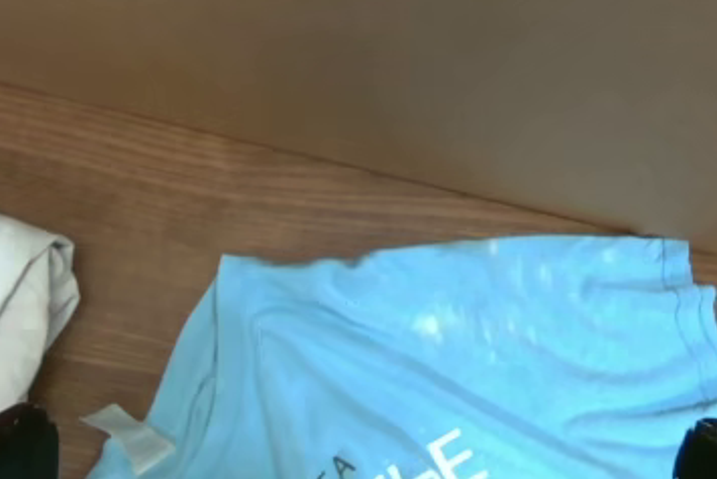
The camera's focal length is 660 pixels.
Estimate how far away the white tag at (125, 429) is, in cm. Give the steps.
True size ≈ 4.6 cm
Endpoints: (104, 408), (158, 462)
Size in the image = √((158 − 104)² + (462 − 408)²) = 76 px
Distance from the camera = focal length × true size ÷ size in the image = 660 × 4.6 ÷ 76 = 39.9 cm
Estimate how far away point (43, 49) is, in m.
0.391
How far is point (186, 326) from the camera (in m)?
0.406
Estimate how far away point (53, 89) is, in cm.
44.1
